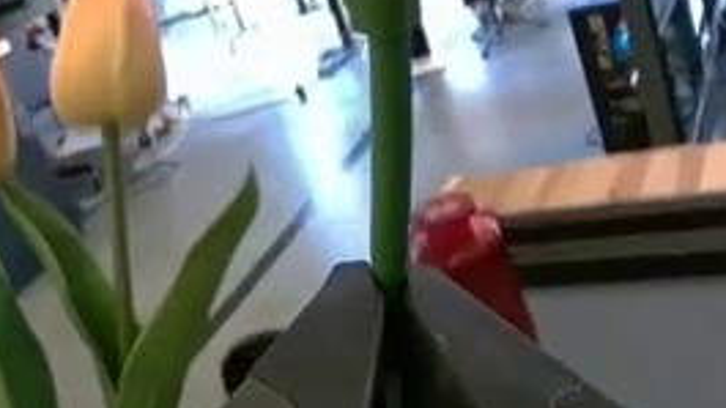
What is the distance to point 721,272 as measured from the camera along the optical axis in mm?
566

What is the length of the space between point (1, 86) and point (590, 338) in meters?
0.411

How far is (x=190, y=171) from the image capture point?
3.924 m

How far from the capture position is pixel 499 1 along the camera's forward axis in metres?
4.325

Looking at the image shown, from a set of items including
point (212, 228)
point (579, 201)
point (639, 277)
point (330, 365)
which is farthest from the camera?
point (579, 201)

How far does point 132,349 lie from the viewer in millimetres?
228

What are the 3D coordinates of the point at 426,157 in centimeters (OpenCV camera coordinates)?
(21.5, -16.7, 314.7)

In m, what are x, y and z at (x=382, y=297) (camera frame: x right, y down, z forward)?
(0.002, 0.010, 0.096)

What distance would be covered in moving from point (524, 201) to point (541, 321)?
170mm

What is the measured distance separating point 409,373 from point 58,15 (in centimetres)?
455.0

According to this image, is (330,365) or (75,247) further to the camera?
(75,247)

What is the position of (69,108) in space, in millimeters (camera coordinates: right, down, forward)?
(-80, -26, 235)

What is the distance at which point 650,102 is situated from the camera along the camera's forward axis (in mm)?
2044

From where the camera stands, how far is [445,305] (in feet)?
0.304

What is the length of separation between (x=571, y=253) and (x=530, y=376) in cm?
56.3

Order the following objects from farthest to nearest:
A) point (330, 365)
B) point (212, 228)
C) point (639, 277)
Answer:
point (639, 277), point (212, 228), point (330, 365)

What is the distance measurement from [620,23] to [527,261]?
6.726 ft

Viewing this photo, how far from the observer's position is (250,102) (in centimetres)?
452.8

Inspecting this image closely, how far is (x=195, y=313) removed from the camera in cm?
23.1

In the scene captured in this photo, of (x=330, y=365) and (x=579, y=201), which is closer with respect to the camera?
(x=330, y=365)

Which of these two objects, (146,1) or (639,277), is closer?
(146,1)

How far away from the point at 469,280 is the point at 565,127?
2.614m

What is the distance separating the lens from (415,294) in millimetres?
97
